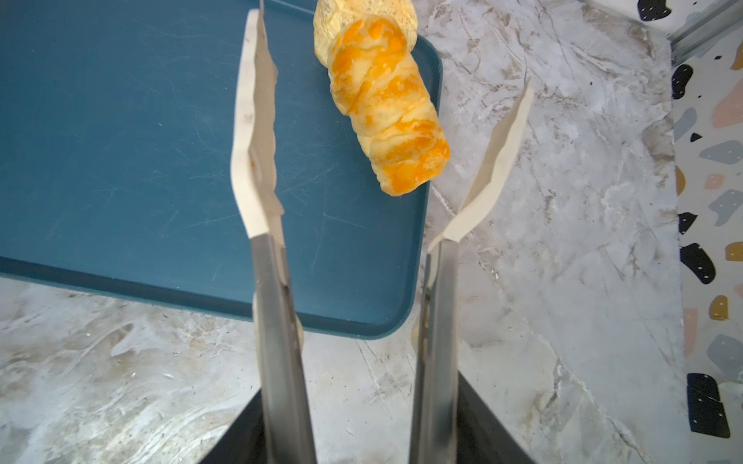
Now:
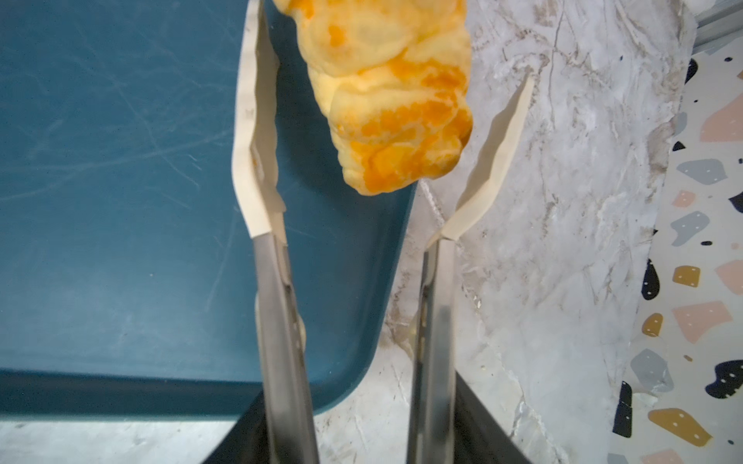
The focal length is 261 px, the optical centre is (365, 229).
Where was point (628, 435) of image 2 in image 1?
[726, 435]
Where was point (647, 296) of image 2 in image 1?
[704, 280]
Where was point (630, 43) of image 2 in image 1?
[597, 71]
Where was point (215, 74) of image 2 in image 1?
[312, 149]
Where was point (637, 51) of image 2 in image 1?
[607, 75]
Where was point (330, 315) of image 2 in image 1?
[382, 278]
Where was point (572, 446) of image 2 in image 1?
[635, 424]
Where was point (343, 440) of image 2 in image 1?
[400, 372]
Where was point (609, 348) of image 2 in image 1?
[655, 324]
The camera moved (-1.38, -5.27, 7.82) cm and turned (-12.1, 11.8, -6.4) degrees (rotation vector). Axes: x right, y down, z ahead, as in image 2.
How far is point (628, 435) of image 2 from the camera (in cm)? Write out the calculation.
In image 1: (726, 435)
Lens distortion: small, but non-square pixels can throw off triangulation
Depth by eye ≈ 29.6 cm
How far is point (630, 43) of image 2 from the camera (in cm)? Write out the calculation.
In image 1: (597, 71)
Lens distortion: small, but non-square pixels can throw off triangulation
Depth by eye ≈ 24.3 cm
